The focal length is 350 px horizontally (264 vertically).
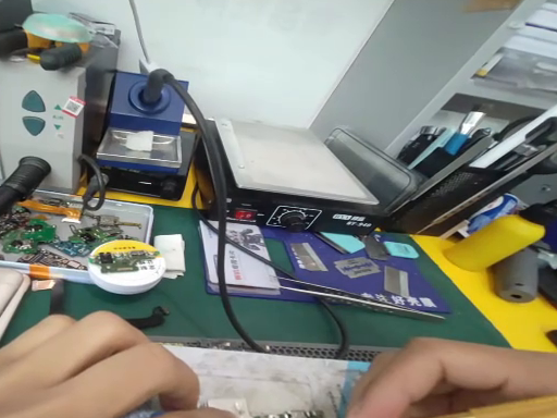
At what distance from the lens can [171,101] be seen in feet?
1.027

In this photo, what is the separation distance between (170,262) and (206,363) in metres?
0.103

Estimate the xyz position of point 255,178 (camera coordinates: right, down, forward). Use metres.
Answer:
(-0.021, -0.034, 0.305)

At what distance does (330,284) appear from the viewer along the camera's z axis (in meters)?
0.293

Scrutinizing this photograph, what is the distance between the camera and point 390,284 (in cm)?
32.2

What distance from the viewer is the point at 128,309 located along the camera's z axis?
0.199 m

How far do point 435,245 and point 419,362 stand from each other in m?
0.295

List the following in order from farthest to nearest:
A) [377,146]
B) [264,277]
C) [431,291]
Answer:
[377,146] > [431,291] > [264,277]

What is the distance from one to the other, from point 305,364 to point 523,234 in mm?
272

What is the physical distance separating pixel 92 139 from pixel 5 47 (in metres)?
0.104

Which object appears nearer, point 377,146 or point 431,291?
point 431,291

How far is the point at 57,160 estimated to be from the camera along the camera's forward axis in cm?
22.5

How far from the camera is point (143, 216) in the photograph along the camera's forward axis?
0.898 ft

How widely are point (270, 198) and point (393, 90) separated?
0.220m

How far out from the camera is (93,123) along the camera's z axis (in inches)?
10.95

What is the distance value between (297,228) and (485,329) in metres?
0.168

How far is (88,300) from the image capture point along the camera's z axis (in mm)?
192

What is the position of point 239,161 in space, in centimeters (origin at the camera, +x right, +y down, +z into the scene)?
(-3.7, -5.7, 32.7)

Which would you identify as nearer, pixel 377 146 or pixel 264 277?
pixel 264 277

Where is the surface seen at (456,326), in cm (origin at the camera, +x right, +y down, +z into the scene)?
(12.5, 11.7, 30.6)

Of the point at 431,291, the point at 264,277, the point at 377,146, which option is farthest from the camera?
the point at 377,146

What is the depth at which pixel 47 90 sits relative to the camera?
0.192 metres
